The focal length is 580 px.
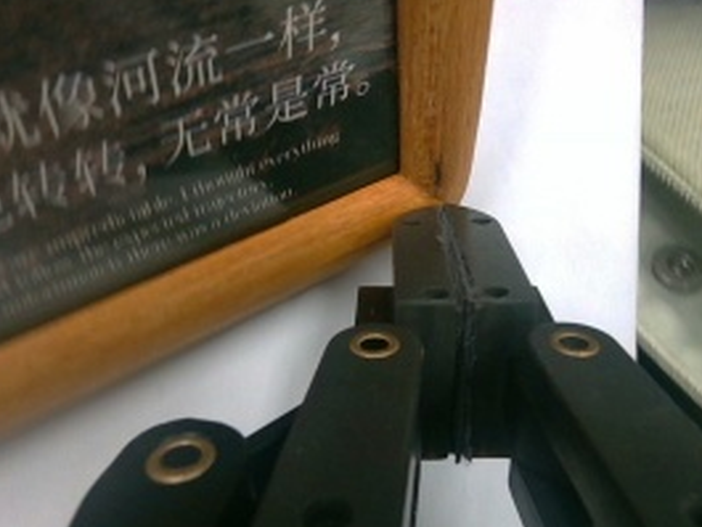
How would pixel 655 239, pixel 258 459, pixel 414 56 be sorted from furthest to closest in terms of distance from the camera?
1. pixel 655 239
2. pixel 414 56
3. pixel 258 459

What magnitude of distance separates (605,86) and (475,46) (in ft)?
0.219

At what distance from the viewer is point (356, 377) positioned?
0.068m

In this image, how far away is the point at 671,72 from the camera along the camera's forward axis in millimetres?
181

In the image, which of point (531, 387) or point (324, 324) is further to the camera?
point (324, 324)

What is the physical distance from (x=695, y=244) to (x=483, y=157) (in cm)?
8.8

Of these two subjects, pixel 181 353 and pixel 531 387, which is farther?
pixel 181 353

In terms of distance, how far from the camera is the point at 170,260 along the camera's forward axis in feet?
0.335

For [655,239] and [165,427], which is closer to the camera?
[165,427]

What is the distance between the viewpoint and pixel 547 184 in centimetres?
12.5

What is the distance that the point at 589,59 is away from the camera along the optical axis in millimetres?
138

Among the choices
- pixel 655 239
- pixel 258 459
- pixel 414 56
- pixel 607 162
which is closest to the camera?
pixel 258 459

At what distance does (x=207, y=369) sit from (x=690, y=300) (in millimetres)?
140

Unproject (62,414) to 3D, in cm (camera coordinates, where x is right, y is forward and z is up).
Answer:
(-4.9, 10.2, -2.6)

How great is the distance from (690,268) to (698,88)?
0.196ft

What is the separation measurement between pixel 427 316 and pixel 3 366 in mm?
67

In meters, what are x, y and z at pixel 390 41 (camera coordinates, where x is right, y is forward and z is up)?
(0.007, 0.092, 0.035)

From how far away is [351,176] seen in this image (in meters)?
0.101

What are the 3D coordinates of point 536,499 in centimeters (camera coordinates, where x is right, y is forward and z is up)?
(2.5, 7.4, -3.2)

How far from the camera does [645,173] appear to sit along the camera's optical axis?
169 mm

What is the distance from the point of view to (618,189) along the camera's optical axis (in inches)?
5.00

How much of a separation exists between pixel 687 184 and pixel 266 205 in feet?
0.411

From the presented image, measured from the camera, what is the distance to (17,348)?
9.5cm
